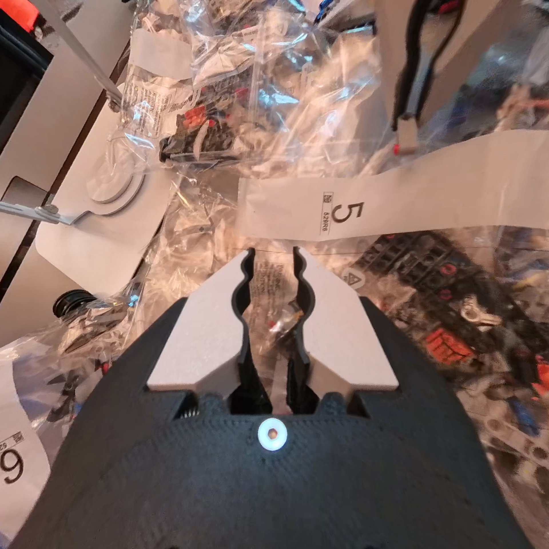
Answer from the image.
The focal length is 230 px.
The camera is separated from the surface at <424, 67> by 126 millimeters.
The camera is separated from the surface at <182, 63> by 232 millimeters.
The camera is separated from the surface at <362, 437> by 49 millimeters.
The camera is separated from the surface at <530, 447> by 109 millimeters.
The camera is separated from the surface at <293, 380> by 148 millimeters.
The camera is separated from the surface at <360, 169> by 166 millimeters.
